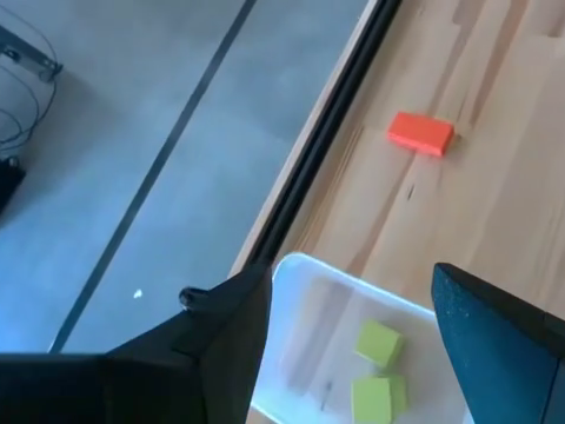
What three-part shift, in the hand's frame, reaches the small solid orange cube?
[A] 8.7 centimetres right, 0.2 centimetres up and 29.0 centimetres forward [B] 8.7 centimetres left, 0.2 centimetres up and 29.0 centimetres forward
[A] 8.7 centimetres right, 0.2 centimetres up and 29.0 centimetres forward
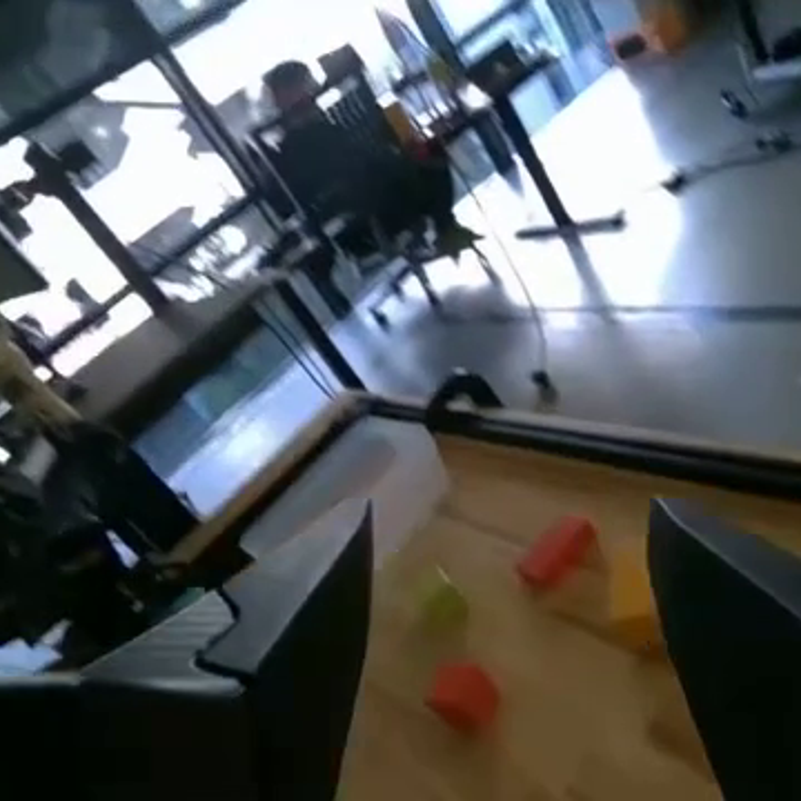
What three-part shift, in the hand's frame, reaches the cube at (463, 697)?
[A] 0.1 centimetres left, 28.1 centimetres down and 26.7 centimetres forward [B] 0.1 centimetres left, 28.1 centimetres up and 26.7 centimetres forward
[A] 0.1 centimetres left, 28.1 centimetres down and 26.7 centimetres forward
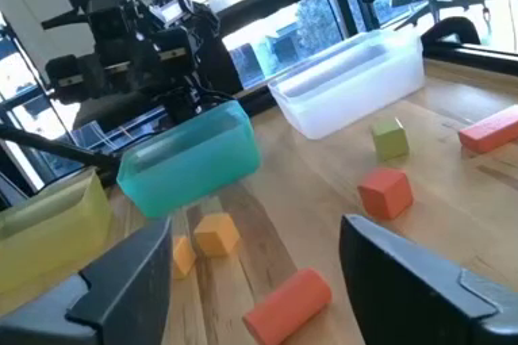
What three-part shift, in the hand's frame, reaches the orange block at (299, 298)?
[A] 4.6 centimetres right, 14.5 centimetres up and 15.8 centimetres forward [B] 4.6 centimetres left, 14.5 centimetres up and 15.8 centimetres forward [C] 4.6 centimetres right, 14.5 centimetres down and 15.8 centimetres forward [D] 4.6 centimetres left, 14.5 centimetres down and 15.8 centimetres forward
[C] 4.6 centimetres right, 14.5 centimetres down and 15.8 centimetres forward
